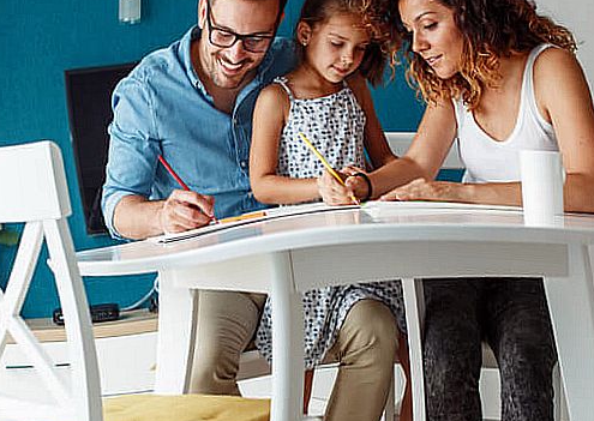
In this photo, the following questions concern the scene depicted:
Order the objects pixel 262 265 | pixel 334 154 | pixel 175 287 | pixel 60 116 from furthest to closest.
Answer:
pixel 60 116, pixel 334 154, pixel 175 287, pixel 262 265

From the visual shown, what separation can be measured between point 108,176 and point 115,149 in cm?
7

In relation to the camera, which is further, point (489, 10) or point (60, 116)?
point (60, 116)

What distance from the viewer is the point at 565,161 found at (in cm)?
210

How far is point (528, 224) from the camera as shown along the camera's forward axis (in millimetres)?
1633

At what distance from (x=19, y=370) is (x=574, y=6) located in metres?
2.13

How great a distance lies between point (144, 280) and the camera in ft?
13.2

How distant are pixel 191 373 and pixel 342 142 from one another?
611 millimetres

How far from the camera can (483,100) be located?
7.48 ft

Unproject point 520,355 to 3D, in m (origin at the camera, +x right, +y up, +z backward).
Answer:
(0.40, -0.26, -2.09)

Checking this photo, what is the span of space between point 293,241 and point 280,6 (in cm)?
99

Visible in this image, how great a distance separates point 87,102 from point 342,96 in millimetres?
1731

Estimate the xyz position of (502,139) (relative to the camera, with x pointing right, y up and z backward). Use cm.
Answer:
(39, 14, -224)

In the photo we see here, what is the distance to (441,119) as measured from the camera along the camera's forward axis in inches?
94.4

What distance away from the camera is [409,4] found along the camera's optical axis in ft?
7.51

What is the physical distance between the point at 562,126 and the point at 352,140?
1.59 ft

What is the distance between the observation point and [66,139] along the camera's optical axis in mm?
4010

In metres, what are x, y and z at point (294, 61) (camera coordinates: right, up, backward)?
(-0.01, 0.33, -2.52)

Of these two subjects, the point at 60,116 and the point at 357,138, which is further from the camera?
the point at 60,116

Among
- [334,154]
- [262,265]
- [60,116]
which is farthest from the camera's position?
[60,116]

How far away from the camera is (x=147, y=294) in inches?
157

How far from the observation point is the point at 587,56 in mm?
3847

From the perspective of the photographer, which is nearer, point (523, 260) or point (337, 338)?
point (523, 260)
